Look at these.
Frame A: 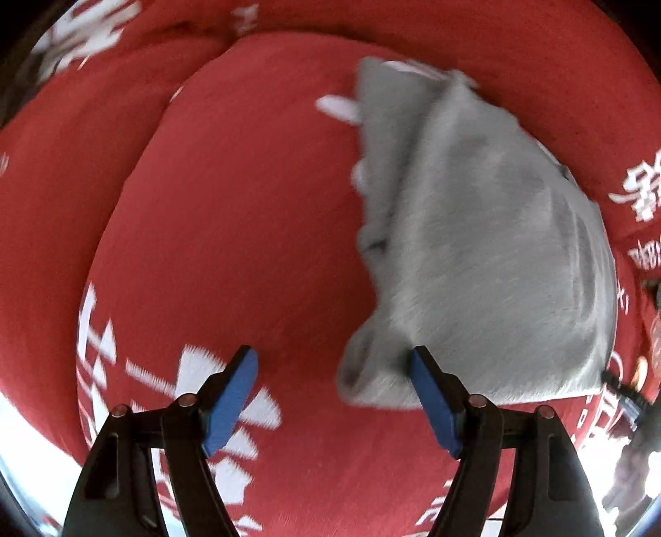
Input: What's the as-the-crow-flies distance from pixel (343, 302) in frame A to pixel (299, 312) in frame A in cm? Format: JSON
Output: {"estimate_cm": 2.4}
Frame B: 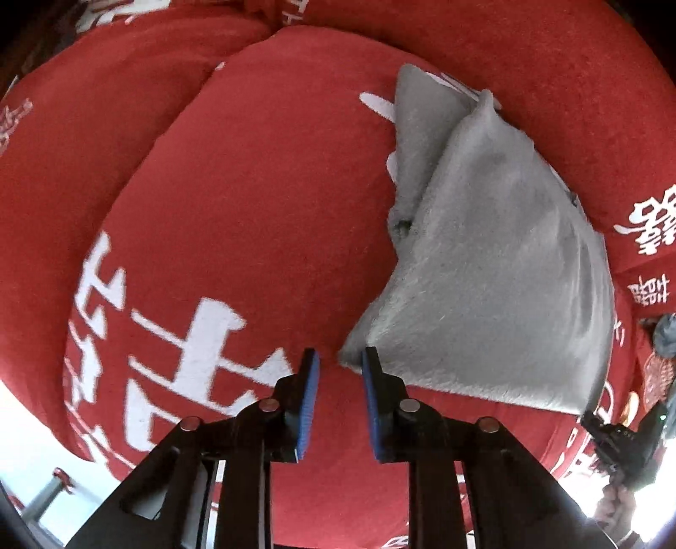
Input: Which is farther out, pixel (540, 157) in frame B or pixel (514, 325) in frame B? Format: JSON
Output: {"estimate": "pixel (540, 157) in frame B"}
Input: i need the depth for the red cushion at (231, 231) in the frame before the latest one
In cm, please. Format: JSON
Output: {"estimate_cm": 12.8}
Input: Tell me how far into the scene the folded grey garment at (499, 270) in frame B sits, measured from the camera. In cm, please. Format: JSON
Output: {"estimate_cm": 14.7}
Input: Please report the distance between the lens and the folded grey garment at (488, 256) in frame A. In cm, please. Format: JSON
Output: {"estimate_cm": 12.9}
